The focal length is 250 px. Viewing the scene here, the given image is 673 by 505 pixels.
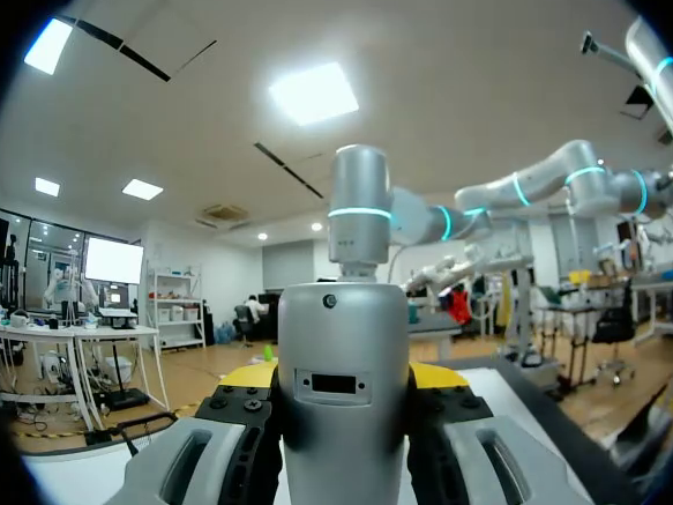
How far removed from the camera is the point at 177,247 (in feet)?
14.232

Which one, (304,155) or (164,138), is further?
(304,155)

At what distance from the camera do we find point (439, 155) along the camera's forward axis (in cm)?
274.2

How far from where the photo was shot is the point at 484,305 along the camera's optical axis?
4.302m

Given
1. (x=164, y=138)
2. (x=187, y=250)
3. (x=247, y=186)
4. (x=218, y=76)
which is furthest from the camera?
(x=187, y=250)

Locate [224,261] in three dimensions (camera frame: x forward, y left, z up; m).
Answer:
(5.252, 2.593, -0.201)

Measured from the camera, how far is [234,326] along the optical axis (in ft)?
15.627

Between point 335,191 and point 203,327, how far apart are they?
201.50 inches

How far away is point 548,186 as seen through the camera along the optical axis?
434 mm

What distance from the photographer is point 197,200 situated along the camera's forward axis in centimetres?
353.5

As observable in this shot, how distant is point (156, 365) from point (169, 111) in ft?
10.558

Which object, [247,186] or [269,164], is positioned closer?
[269,164]

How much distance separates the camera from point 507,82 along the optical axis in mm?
1371

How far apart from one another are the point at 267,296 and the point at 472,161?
16.111 ft

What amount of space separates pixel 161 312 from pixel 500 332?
6434 millimetres

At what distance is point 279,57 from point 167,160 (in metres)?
1.936

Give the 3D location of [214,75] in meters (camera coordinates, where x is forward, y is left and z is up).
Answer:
(1.399, 1.000, 1.420)

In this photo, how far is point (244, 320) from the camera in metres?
4.803

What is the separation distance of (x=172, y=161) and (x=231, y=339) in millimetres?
3991

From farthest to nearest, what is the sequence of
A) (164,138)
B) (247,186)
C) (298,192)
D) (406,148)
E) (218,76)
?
(298,192), (247,186), (406,148), (164,138), (218,76)

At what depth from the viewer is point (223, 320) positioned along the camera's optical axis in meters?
4.917

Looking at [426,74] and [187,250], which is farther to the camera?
[187,250]

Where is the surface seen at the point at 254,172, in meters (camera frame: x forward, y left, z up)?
(2.998, 1.089, 1.054)
